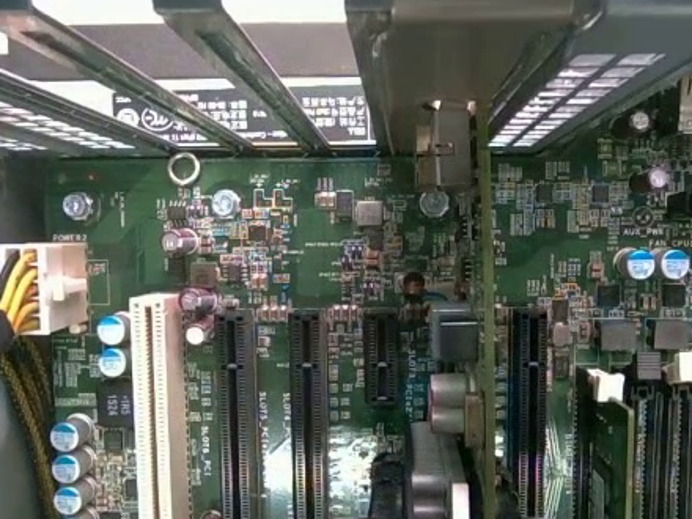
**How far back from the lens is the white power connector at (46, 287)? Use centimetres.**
Estimated at 16.0 centimetres.

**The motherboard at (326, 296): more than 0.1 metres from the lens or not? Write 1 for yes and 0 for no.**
1

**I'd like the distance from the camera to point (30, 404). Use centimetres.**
It's roughly 17.7 centimetres from the lens.

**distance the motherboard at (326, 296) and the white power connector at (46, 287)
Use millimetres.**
About 71 millimetres, straight-line.

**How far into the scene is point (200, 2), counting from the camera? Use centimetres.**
Roughly 6.9 centimetres from the viewpoint.

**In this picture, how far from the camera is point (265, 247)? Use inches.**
Maybe 7.0 inches.

